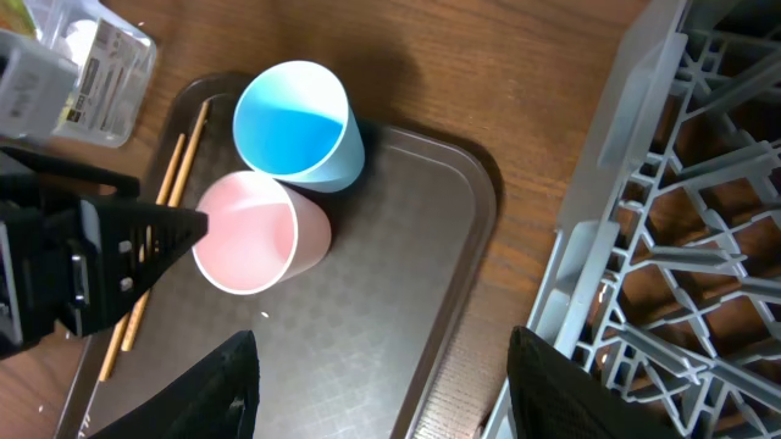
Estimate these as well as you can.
[request] As the wrist camera sees it, which direction, left or right, takes the gripper away from contact with the pink cup at pixel [245, 244]?
1. right
2. left
[reply] 1
[request] To centre the pink cup at pixel [245, 244], which direction would be productive to pan, left or right?
1. left
2. right
[reply] 1
